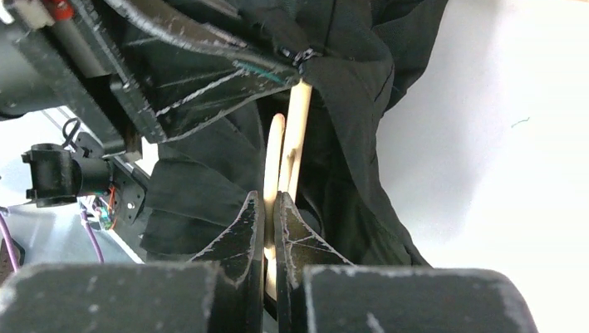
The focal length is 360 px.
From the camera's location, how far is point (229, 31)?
0.566ft

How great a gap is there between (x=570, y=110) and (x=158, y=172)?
457 mm

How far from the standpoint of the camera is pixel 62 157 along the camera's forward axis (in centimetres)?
48.7

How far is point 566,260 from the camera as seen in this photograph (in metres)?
0.33

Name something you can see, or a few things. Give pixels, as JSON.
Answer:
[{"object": "hanger", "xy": [295, 137]}]

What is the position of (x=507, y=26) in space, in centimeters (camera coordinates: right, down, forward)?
(20.1, -13.4, 34.7)

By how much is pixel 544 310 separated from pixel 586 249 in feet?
0.22

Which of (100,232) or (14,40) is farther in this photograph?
(100,232)

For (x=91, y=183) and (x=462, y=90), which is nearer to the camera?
(x=462, y=90)

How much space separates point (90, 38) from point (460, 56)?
348mm

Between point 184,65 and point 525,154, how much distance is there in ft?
1.07

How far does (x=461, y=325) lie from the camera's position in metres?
0.03

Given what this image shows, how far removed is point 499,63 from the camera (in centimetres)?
35.1

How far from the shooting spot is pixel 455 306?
0.109 feet

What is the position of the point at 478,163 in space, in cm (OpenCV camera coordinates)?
(18.0, -0.3, 36.1)

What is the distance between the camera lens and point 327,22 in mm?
204

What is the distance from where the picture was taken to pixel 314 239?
94 mm

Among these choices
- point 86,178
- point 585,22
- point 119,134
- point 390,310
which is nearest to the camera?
point 390,310
